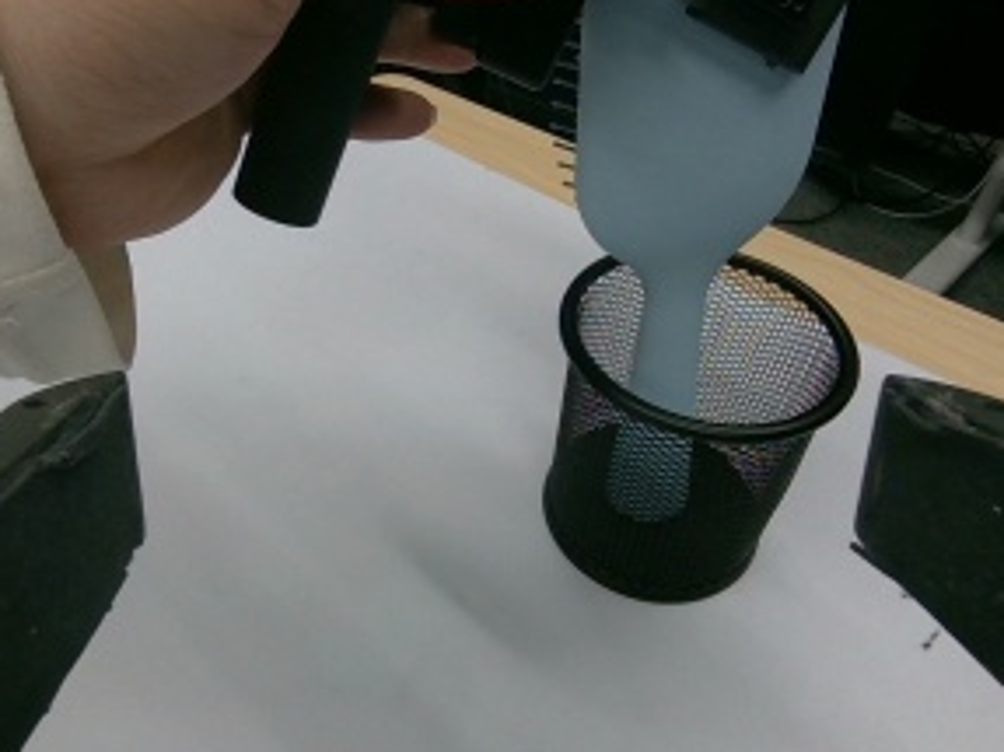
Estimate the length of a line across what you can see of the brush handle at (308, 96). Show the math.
Actual size ≈ 2.3 cm
Edge pixels: (264, 80), (356, 114)
Apparent size = √((356 − 264)² + (114 − 80)²) = 98 px
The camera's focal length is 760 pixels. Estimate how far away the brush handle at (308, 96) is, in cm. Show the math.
Distance from the camera = focal length × actual size / apparent size = 760 × 2.3 / 98 = 17.8 cm
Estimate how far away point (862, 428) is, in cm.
33.3
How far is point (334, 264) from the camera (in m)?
0.43
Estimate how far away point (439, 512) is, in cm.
30.5
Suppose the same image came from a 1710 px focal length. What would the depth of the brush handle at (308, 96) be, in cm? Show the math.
Distance from the camera = focal length × actual size / apparent size = 1710 × 2.3 / 98 = 40.1 cm
